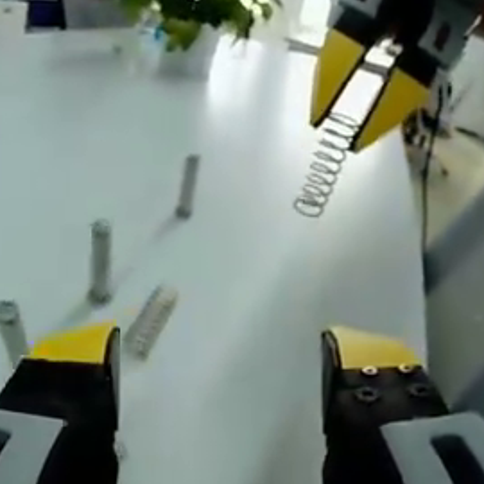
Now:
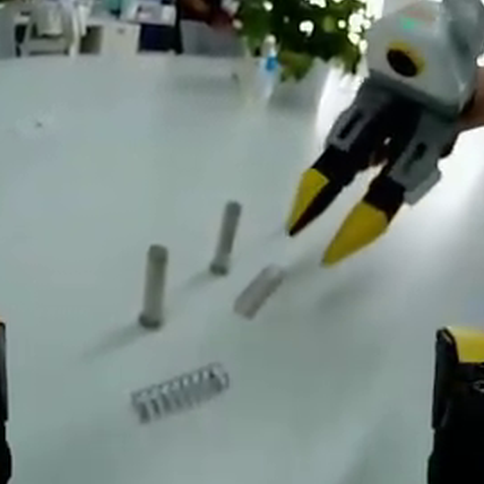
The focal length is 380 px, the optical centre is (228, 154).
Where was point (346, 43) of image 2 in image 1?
[238, 8]
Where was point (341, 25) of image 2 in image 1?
out of view
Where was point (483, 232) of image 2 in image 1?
[401, 202]
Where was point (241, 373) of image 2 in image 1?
[144, 430]
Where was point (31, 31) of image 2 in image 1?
out of view
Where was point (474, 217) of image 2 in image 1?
[388, 186]
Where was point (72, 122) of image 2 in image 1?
out of view
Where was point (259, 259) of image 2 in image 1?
[148, 271]
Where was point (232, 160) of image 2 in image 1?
[113, 146]
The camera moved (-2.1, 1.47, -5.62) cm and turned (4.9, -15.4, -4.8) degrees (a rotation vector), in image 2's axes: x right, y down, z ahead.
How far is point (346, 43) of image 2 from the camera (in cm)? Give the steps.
Same point in image 1: (238, 8)
Lens distortion: too large to triangulate
Depth ≈ 87.2 cm
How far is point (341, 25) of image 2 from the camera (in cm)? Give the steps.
Same point in image 1: out of view, so can't triangulate
Depth ≈ 85.4 cm
